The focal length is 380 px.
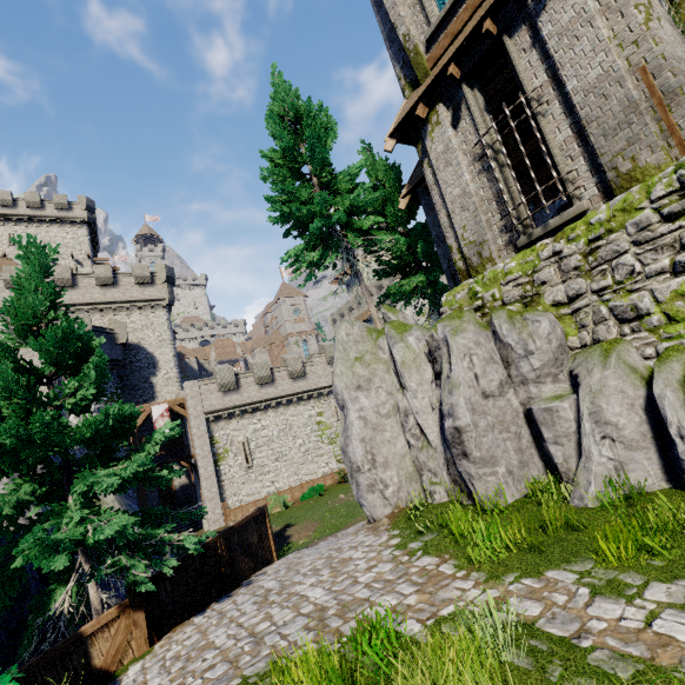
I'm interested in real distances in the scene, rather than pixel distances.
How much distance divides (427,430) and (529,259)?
4.84 m

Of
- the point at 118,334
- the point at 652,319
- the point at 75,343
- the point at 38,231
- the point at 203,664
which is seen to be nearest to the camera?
the point at 203,664

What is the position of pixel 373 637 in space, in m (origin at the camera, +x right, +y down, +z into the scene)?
(0.34, 3.12, 4.03)

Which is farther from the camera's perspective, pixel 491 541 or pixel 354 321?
pixel 354 321

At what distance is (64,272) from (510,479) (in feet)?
123

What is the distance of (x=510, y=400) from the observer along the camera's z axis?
25.9 ft

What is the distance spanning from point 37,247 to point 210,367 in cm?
7186

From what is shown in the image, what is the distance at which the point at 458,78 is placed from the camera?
9.91 metres

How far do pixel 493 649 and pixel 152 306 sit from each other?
37.6 meters

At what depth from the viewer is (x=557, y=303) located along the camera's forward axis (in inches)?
329

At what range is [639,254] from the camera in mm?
6943

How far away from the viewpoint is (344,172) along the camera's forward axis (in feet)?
51.8

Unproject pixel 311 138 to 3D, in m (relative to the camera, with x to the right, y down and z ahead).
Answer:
(-1.21, -8.03, 14.68)

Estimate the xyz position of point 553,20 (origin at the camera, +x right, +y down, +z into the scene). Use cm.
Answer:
(462, -703, 803)

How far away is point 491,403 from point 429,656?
550cm

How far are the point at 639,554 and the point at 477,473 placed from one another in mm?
3172

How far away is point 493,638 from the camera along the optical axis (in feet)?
11.7

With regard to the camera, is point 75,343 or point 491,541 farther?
point 75,343

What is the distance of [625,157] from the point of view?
7.27 m

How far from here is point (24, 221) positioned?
43.2 m

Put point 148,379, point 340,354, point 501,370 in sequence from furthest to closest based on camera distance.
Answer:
point 148,379 → point 340,354 → point 501,370

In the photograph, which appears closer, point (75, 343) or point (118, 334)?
point (75, 343)

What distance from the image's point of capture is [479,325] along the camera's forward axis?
9196 mm
